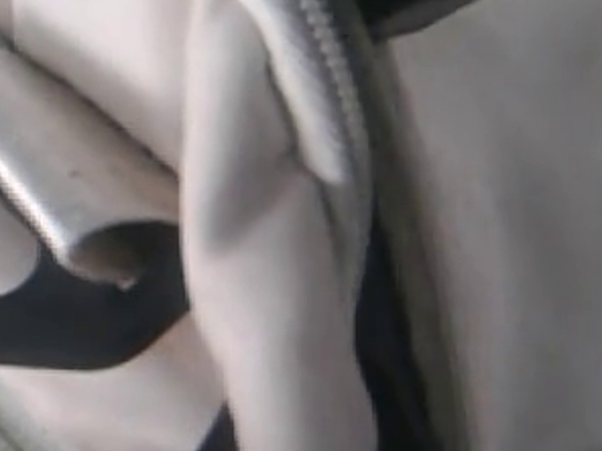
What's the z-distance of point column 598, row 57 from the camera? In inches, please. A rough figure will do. 8 in
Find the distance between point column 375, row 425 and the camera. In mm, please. 95 mm
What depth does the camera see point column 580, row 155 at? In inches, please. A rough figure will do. 8 in
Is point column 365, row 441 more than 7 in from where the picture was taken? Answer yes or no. no
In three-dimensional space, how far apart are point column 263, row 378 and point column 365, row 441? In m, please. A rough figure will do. 0.01 m
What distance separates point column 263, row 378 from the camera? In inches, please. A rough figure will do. 4 in
